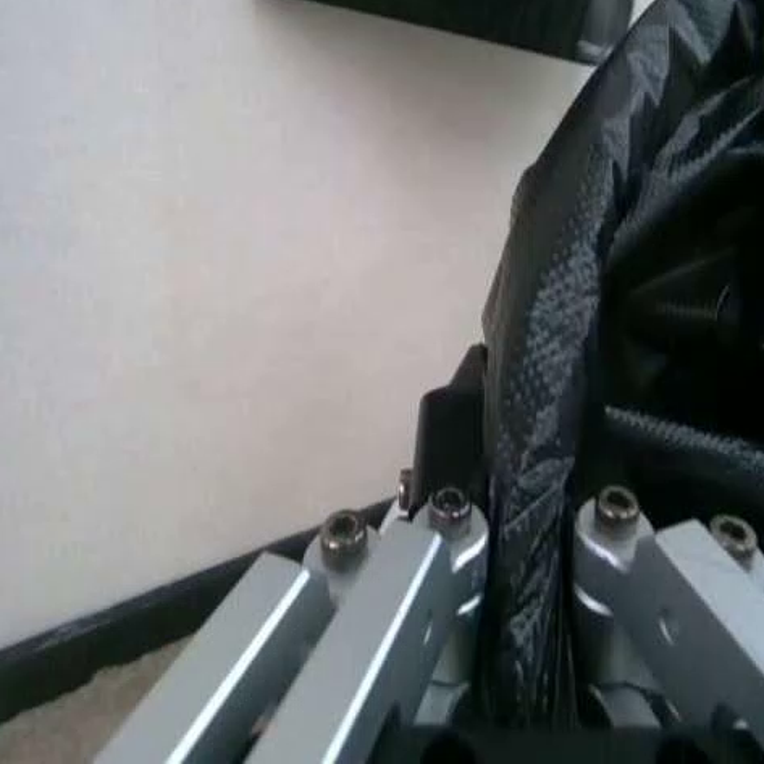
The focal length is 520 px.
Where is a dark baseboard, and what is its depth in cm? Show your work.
Pixel: (29, 674)
Endpoints: (113, 606), (136, 657)
Size in the image = √((136 − 113)² + (657 − 606)²) = 56 px
Real size ≈ 4.6 cm
Distance = focal length × real size ÷ size in the image = 520 × 4.6 ÷ 56 = 42.7 cm
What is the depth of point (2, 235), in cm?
28.6
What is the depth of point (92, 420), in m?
0.36
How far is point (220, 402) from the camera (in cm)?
41.3
